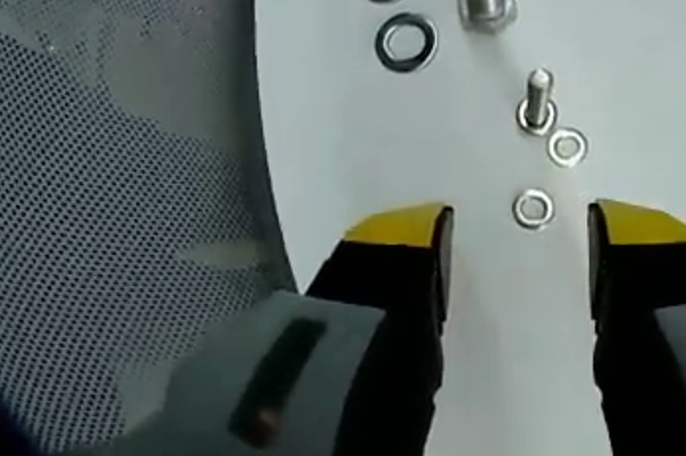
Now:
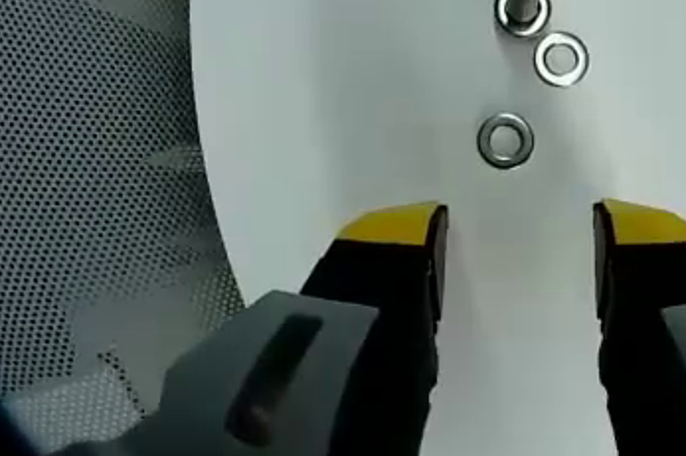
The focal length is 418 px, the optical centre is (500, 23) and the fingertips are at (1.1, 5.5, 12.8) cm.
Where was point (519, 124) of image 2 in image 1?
[542, 196]
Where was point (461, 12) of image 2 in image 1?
[489, 119]
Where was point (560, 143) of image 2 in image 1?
[572, 207]
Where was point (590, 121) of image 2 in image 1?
[592, 189]
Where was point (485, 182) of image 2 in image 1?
[516, 239]
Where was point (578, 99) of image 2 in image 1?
[583, 173]
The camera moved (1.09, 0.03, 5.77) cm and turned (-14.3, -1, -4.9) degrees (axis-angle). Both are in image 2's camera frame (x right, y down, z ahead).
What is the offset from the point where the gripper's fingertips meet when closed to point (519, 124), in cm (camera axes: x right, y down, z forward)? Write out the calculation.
In image 1: (542, 196)
Lens distortion: too large to triangulate
Depth by eye ≈ 14.1 cm
Right of the camera = (x − centre x) × depth ÷ focal length = (519 − 500) × 14.1 ÷ 418 = 0.6 cm
Down from the camera = (y − centre y) × depth ÷ focal length = (124 − 23) × 14.1 ÷ 418 = 3.4 cm
From the fingertips = (right, down, depth) − fingertips = (0.6, 3.4, 14.1) − (1.1, 5.5, 12.8) = (-0.5, -2.1, 1.3) cm
Between the fingers? no
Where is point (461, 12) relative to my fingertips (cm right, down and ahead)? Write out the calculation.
In image 1: (489, 119)
Lens distortion: small
Without the rotation = (489, 119) rotated by (14.3, 1, 4.9) degrees = (493, 12)
Disparity in x = 493 − 461 = 32 px
Pixels from centre = 493 − 500 = -7 px
Depth = (focal length × move right − pixels from centre × move ahead) ÷ disparity = (418 × 1.09 − (-7) × 5.77) ÷ 32 = (455.62 − (-40.39)) ÷ 32 = 496.01 ÷ 32 = 15.5 cm
Right of the camera = (x − centre x) × depth ÷ focal length = (461 − 500) × 15.5 ÷ 418 = -1.4 cm
Down from the camera = (y − centre y) × depth ÷ focal length = (12 − 23) × 15.5 ÷ 418 = -0.4 cm
From the fingertips = (right, down, depth) − fingertips = (-1.4, -0.4, 15.5) − (1.1, 5.5, 12.8) = (-2.5, -5.9, 2.7) cm
Between the fingers? no
